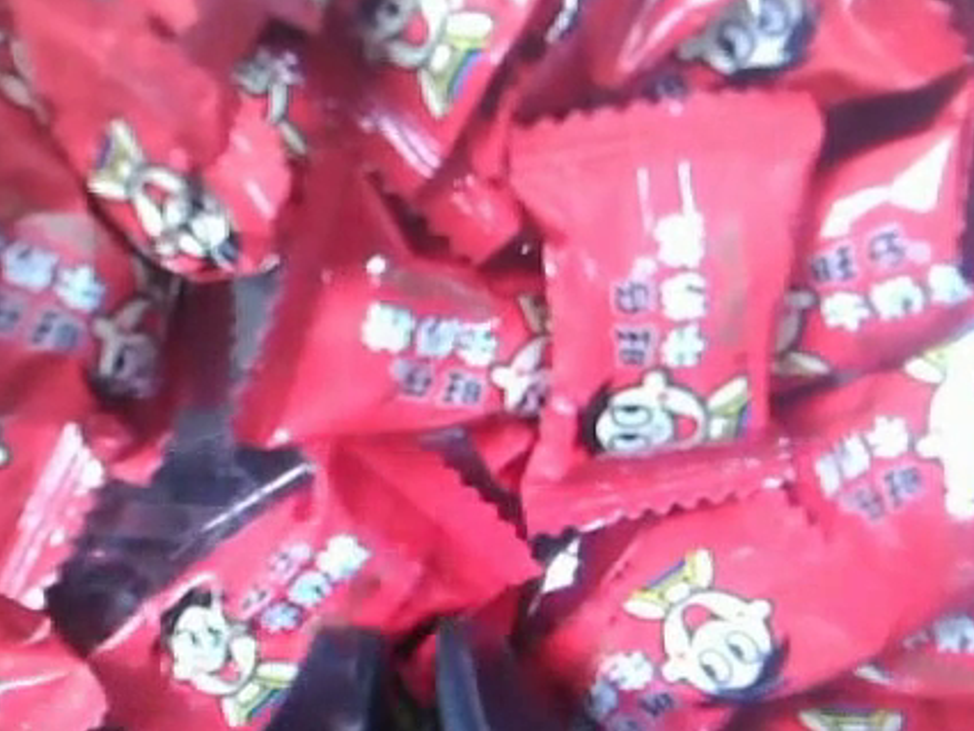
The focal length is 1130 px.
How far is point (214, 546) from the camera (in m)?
0.12
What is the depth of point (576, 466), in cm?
11.2
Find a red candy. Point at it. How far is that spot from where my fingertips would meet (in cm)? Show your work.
Where the fingertips would meet: pixel (407, 704), depth ≈ 12.0 cm
Red candy: pixel (670, 273), depth ≈ 10.5 cm
Ahead = object depth - fingertip depth = 10.5 - 12.0 = -1.5 cm
Right of the fingertips ≈ 2.4 cm
Down from the fingertips ≈ -4.4 cm
Straight-line distance = sqrt(ahead^2 + right^2 + down^2) = sqrt((-1.5)^2 + 2.4^2 + (-4.4)^2) = 5.2 cm
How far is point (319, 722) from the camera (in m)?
0.09
